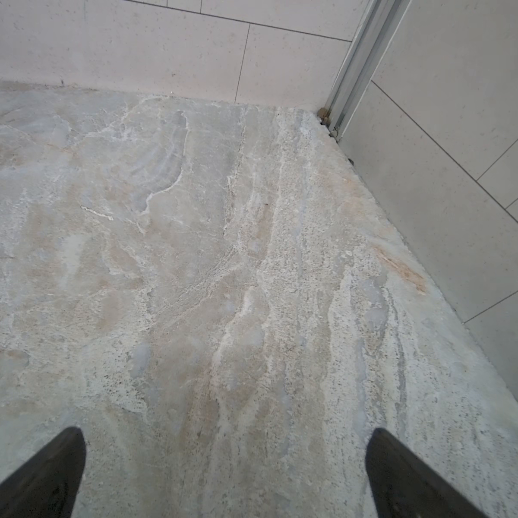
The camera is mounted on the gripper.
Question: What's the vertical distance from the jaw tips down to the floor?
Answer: The tips are 6.8 cm up.

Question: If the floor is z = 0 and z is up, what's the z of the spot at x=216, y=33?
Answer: Its height is 6.0 cm.

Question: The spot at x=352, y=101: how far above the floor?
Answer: Its height is 1.7 cm.

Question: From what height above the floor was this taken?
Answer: The camera is at 17.2 cm.

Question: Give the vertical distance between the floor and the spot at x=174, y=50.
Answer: It's 3.9 cm up.

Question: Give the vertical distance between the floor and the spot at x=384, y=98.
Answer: Its height is 4.3 cm.

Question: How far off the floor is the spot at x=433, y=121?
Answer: It's 5.9 cm up.

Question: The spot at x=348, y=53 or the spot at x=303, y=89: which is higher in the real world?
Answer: The spot at x=348, y=53 is higher.

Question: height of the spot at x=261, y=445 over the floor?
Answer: Its height is 0.0 cm.

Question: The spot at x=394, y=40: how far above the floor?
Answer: Its height is 9.2 cm.

